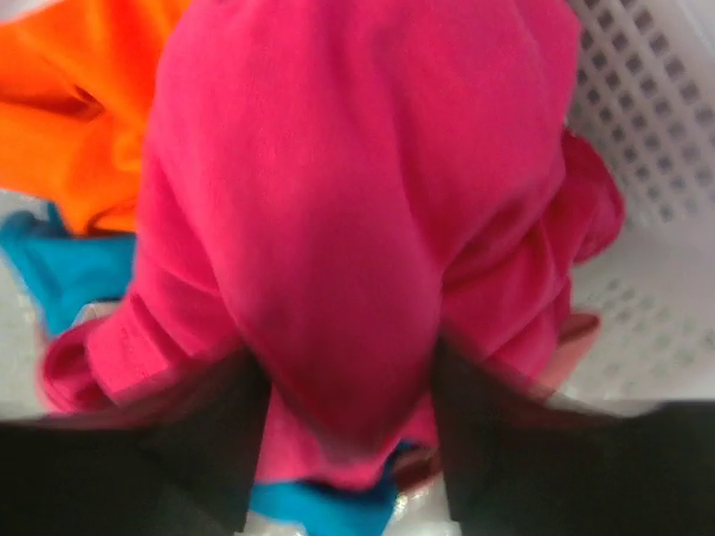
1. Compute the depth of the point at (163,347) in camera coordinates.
13.3 cm.
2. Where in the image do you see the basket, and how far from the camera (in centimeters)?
(654,137), 19.1 cm
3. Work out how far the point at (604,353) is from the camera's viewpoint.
19.3 cm.
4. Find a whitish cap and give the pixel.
Not found.
